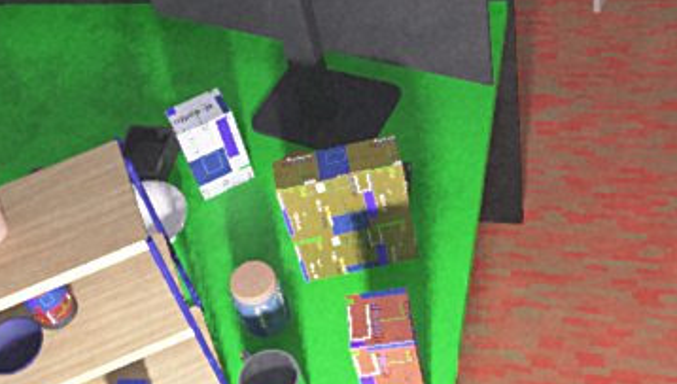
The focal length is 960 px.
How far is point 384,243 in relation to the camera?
4.442ft

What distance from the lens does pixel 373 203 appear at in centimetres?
128.5

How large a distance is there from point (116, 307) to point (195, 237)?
315mm

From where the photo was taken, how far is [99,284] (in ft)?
3.972

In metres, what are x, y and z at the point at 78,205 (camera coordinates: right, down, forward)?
(-0.290, 0.015, 1.058)

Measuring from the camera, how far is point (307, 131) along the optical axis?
62.02 inches

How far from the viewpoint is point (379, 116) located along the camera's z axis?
1570mm

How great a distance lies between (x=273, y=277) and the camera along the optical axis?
4.228ft

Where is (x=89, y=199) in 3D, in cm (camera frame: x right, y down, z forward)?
(-27.8, 0.9, 106.0)

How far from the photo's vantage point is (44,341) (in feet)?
3.834

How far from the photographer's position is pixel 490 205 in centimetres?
217.1

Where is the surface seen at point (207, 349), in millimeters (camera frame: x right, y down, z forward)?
(-162, 193, 1179)

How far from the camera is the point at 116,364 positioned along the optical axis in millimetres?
1140
